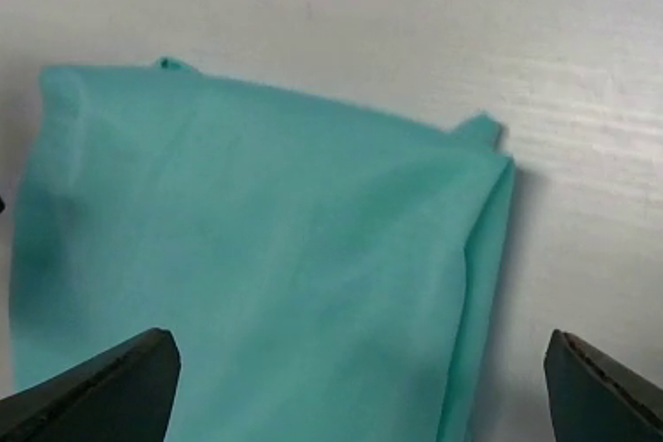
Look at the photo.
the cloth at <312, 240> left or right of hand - left
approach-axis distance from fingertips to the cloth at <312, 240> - 0.094 metres
